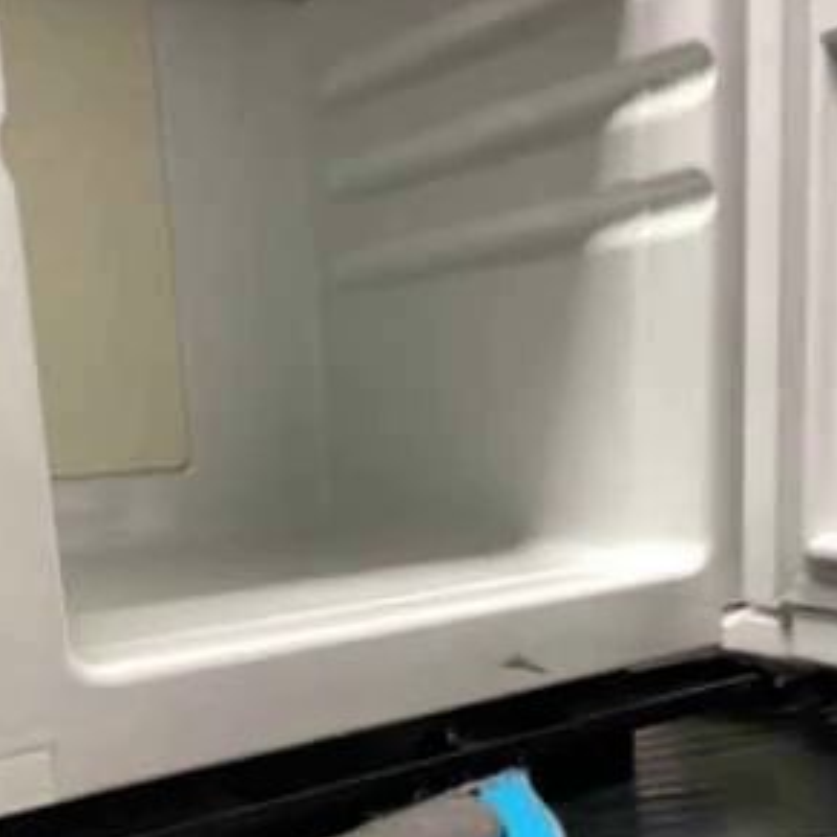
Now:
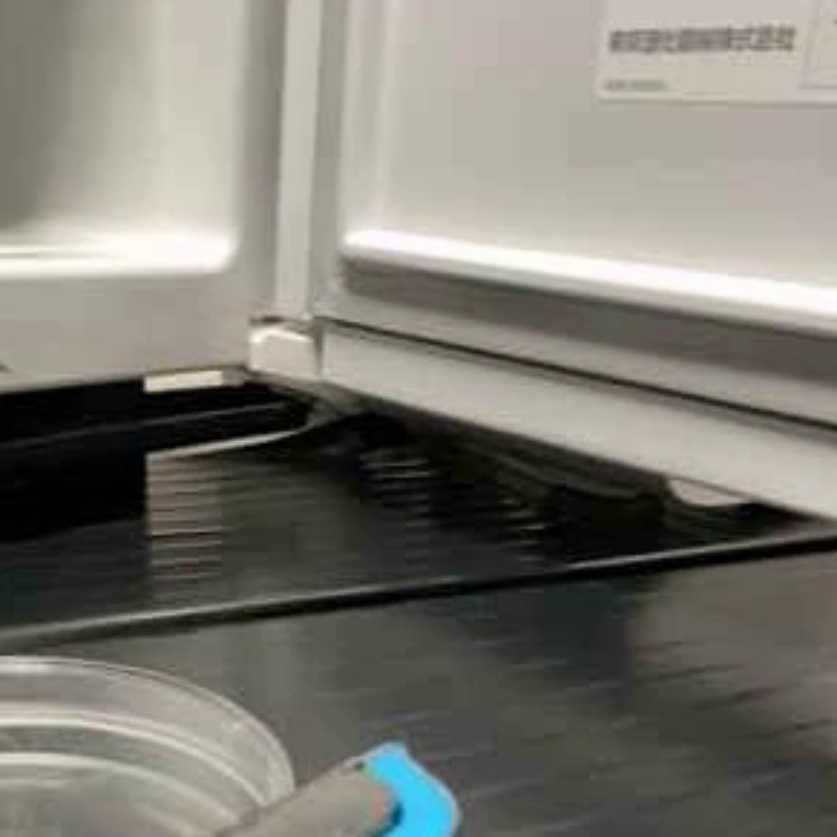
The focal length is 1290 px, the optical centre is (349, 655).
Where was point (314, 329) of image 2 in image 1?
[782, 614]
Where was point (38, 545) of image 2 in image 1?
[571, 807]
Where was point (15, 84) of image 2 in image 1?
[513, 439]
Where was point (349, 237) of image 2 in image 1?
[813, 541]
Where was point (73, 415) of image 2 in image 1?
[588, 700]
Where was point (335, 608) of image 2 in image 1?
out of view
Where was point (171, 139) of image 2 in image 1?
[649, 473]
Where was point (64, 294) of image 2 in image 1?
[581, 608]
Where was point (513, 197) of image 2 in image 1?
out of view
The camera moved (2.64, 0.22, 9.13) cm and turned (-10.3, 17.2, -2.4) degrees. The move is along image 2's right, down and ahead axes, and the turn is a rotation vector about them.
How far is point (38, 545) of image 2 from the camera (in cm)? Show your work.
In image 1: (571, 807)
Lens distortion: small
Corrected for the turn = (571, 807) rotated by (10.3, -17.2, 2.4) degrees = (178, 573)
Disparity in x = 178 - 38 = 140 px
Pixels from centre = 178 - 349 = -171 px
Depth = (focal length * move right - pixels from centre * move ahead) / disparity = (1290 * 2.64 - (-171) * 9.13) / 140 = (3405.6 - (-1561.23)) / 140 = 4966.83 / 140 = 35.5 cm
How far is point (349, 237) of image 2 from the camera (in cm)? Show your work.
In image 1: (813, 541)
Lens distortion: small
Corrected for the turn = (813, 541) rotated by (10.3, -17.2, 2.4) degrees = (423, 325)
Disparity in y = 325 - 237 = 88 px
Pixels from centre = 325 - 655 = -330 px
Depth = (focal length * move down - pixels from centre * move ahead) / disparity = (1290 * 0.22 - (-330) * 9.13) / 88 = (283.8 - (-3012.9)) / 88 = 3296.7 / 88 = 37.5 cm
